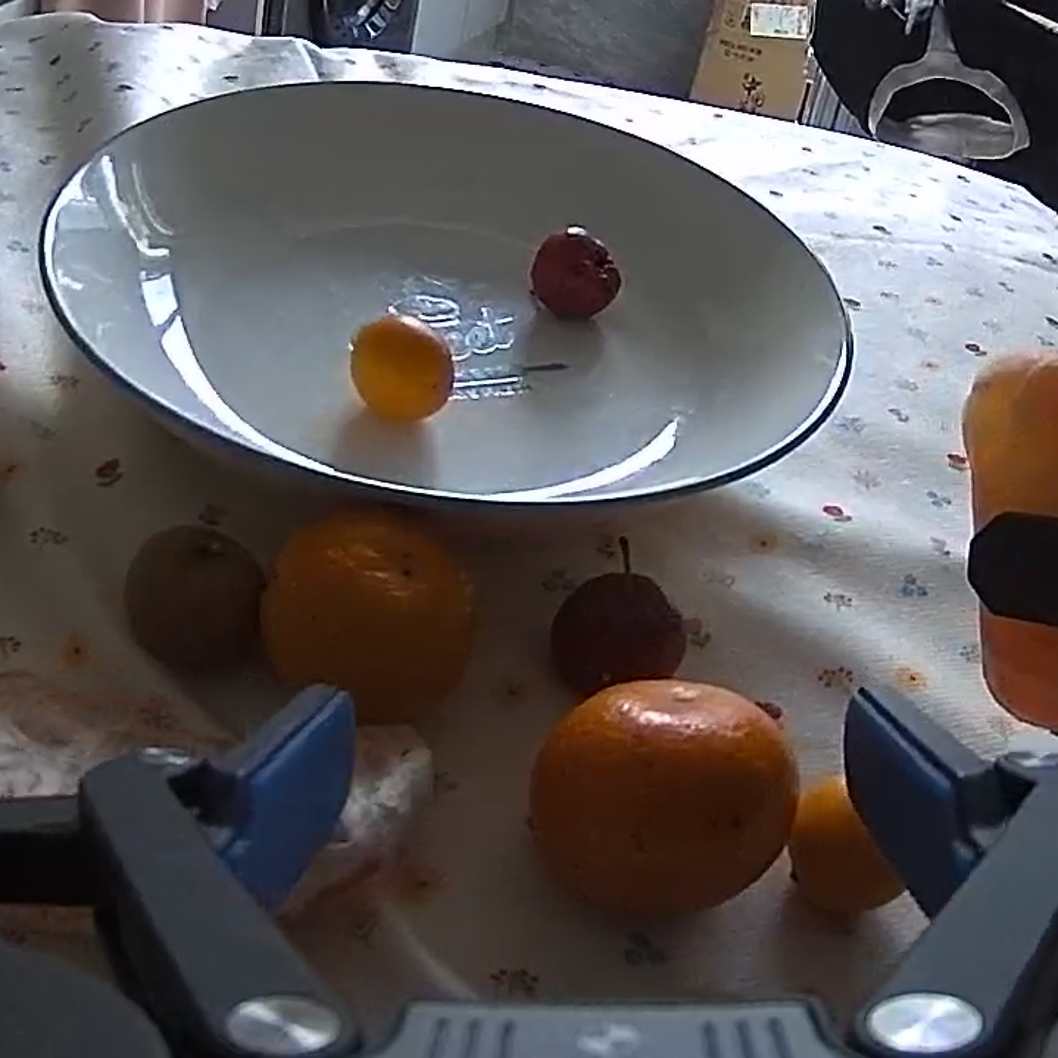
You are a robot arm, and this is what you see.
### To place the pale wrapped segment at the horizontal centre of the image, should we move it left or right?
Right.

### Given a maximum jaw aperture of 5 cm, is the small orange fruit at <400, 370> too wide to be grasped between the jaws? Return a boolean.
False

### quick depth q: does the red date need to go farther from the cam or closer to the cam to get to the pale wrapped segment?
Closer.

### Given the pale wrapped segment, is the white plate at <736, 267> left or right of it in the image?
Right.

